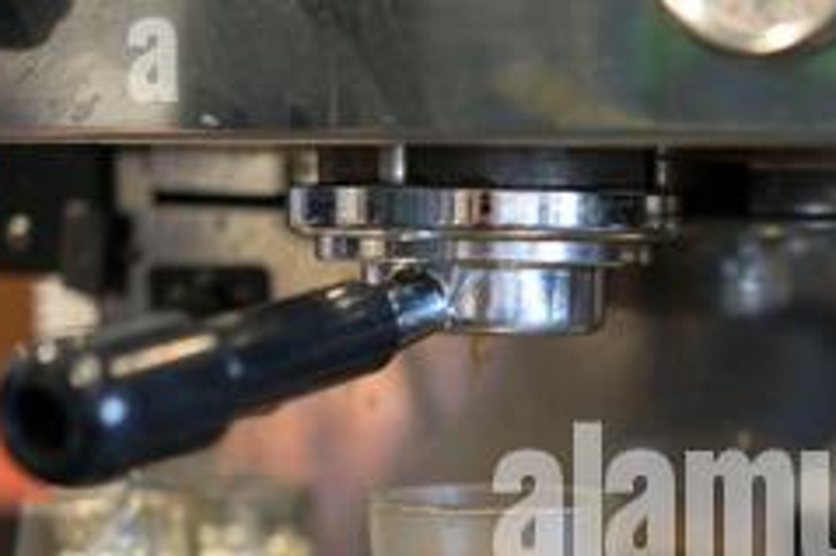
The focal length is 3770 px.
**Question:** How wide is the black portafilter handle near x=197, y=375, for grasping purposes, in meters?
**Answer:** Looks like 0.029 metres.

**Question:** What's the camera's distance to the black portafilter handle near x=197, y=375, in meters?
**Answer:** Looks like 0.858 metres.

